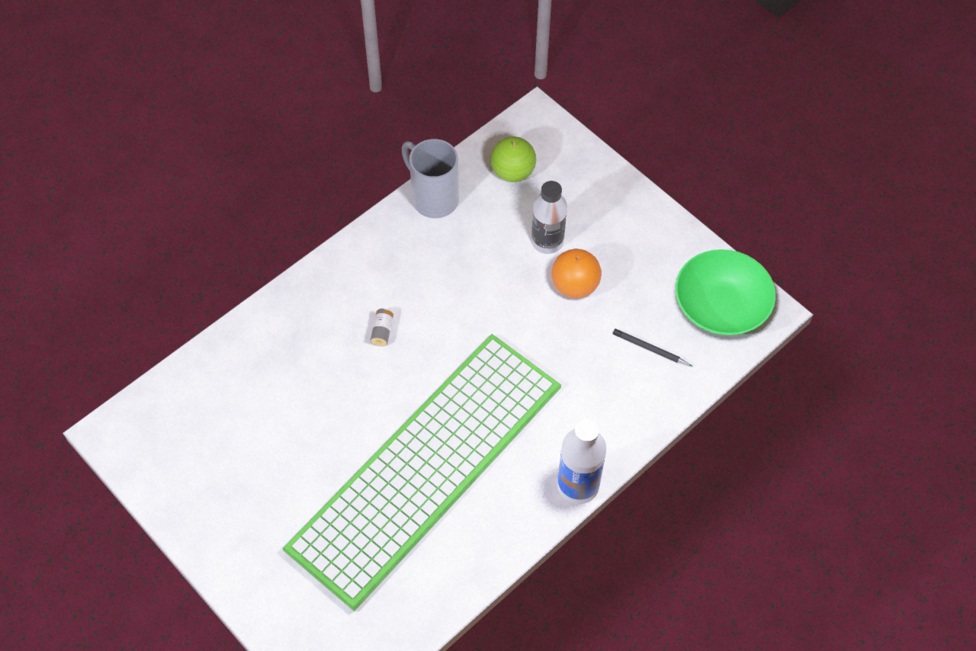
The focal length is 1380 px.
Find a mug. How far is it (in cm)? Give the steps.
Position in the image: (437, 189)
Endpoints: (428, 139), (436, 217)
Apparent size = √((436 - 428)² + (217 - 139)²) = 78 px
Real size ≈ 12.0 cm
Depth = focal length · real size / apparent size = 1380 · 12.0 / 78 = 212.3 cm
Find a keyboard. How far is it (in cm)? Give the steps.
Position in the image: (421, 471)
Endpoints: (318, 580), (523, 357)
Apparent size = √((523 - 318)² + (580 - 357)²) = 303 px
Real size ≈ 43.0 cm
Depth = focal length · real size / apparent size = 1380 · 43.0 / 303 = 195.8 cm
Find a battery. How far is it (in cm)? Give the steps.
Position in the image: (381, 327)
Endpoints: (377, 345), (385, 309)
Apparent size = √((385 - 377)² + (345 - 309)²) = 37 px
Real size ≈ 5.6 cm
Depth = focal length · real size / apparent size = 1380 · 5.6 / 37 = 208.9 cm
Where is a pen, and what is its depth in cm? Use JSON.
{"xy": [650, 347], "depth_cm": 199.8}
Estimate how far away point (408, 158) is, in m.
2.12
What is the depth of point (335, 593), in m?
1.80
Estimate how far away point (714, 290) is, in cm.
205.3
